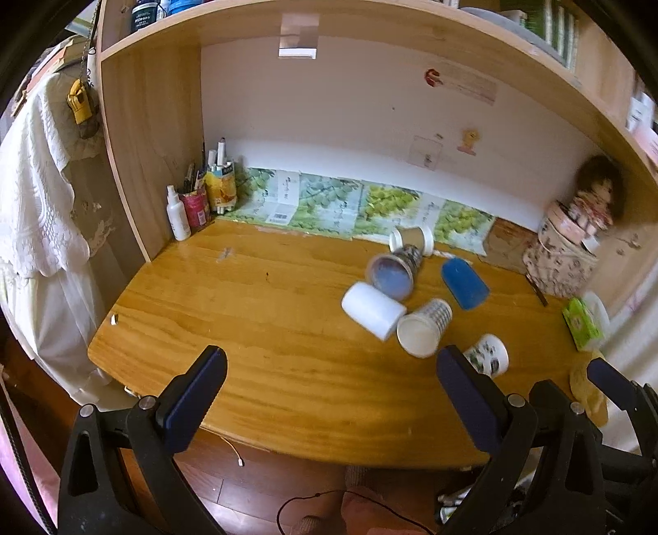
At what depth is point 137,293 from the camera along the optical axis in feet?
1.285

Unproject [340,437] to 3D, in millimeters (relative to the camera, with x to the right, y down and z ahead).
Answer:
(13, 206, 276)

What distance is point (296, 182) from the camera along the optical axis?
0.591 meters

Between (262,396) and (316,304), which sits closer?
(262,396)

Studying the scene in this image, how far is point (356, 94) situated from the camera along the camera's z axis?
0.421 meters

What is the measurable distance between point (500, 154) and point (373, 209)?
35.2 centimetres

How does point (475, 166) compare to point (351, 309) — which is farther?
point (475, 166)

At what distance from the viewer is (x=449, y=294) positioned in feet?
1.538

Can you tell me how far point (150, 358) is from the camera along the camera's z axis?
311 mm

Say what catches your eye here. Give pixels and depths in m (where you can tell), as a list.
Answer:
- spray bottle (177,214): 0.464 m
- wooden desk (246,329): 0.376 m
- checked paper cup (425,326): 0.336 m
- green tissue pack (583,323)
- white floral cup (489,356): 0.303 m
- brown paper cup (413,238): 0.499 m

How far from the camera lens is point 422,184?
0.538 meters

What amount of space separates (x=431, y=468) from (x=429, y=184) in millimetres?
560

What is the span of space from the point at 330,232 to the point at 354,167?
16.3cm

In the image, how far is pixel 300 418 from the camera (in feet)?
0.949

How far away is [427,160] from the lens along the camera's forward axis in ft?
1.625

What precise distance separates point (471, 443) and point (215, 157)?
2.415 ft

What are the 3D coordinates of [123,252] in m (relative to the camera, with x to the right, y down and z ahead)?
(-0.471, -0.052, 0.436)

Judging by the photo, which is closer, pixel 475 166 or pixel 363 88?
pixel 363 88
